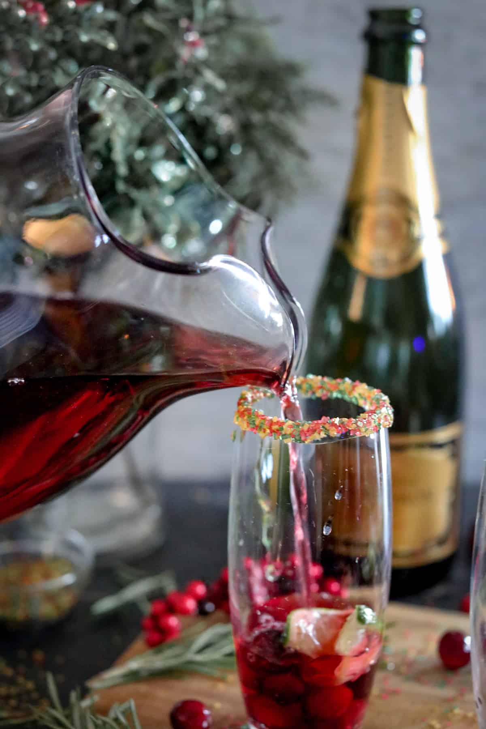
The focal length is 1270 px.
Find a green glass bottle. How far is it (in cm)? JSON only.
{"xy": [399, 300], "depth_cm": 67.8}
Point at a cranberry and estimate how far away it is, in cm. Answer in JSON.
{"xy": [267, 652], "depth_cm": 46.4}
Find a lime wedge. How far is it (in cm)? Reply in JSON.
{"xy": [329, 630], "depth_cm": 45.7}
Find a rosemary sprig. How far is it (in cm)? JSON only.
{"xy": [177, 657], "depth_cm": 53.4}
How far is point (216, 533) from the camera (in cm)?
70.7
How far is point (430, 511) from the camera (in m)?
0.627
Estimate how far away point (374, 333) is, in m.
0.686
